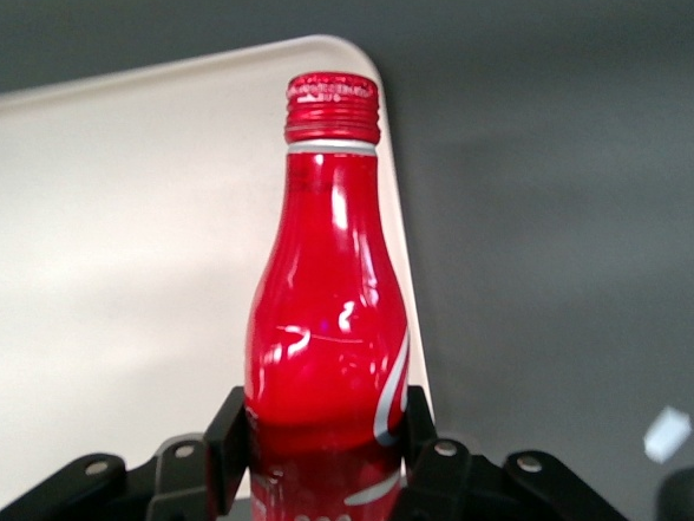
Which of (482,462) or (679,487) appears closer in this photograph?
(482,462)

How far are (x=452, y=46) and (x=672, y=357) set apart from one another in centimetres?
23.0

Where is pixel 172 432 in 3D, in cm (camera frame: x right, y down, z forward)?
(-11.3, 11.2, 29.8)

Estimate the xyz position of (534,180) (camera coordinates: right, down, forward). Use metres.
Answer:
(0.110, -0.047, 0.264)

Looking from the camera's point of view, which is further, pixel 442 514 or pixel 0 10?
pixel 0 10

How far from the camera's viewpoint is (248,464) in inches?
5.40

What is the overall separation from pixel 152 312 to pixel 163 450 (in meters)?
0.193

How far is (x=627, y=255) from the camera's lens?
0.268 m

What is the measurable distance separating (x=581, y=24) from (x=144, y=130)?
258 millimetres

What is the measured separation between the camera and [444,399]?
0.944 feet

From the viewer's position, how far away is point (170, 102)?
0.264 meters

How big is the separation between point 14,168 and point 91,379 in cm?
13.9

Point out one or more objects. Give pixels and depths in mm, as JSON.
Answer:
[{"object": "small white scrap", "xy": [667, 432], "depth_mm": 285}, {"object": "coke bottle", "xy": [327, 311], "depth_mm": 119}]

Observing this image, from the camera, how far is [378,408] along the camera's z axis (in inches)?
4.85

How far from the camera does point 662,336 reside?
10.83 inches

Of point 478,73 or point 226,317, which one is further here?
point 226,317

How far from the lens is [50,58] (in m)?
0.263

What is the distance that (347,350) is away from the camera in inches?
4.68
